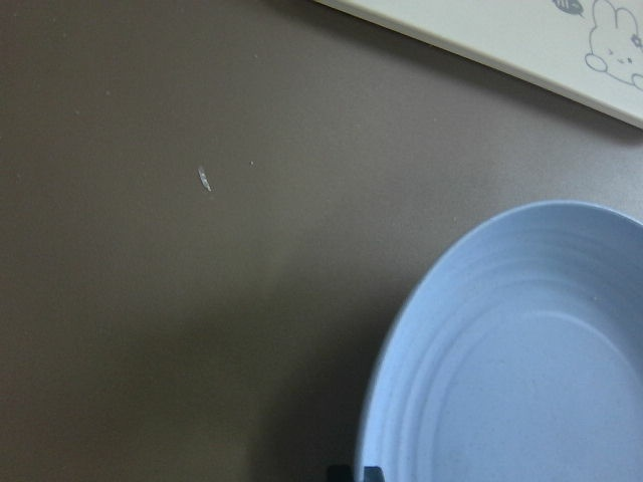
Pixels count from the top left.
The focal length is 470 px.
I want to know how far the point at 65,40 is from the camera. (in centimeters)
19.2 centimeters
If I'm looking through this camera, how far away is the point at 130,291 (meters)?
0.180 meters
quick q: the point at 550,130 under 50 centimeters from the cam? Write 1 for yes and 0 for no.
1
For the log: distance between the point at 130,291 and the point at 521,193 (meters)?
0.206 meters
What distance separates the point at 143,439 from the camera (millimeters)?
171 millimeters
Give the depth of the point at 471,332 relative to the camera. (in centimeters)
19.4 centimeters
